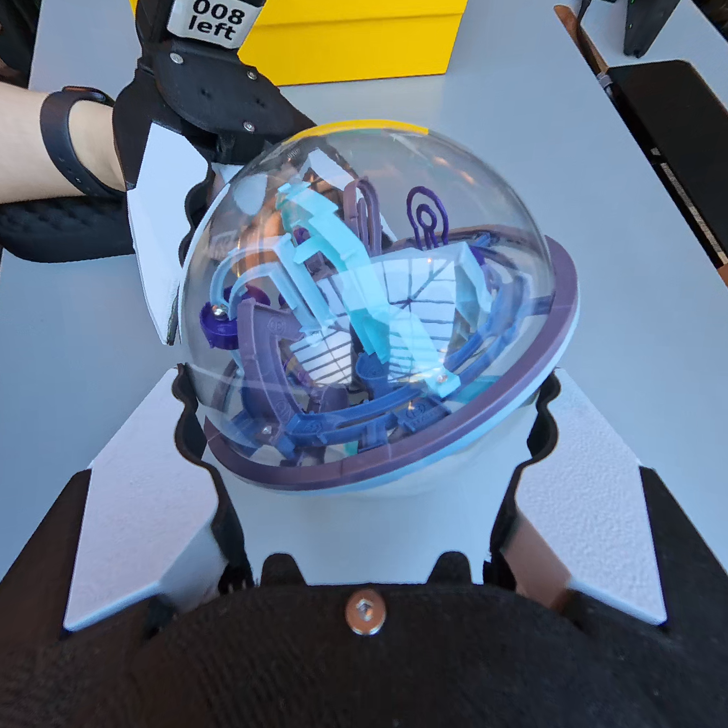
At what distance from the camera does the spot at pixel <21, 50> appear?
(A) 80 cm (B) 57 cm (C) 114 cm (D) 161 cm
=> A
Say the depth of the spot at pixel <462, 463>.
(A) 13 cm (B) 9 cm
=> A
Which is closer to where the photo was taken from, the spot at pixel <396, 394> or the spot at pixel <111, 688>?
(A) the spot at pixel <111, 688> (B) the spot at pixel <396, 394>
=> A
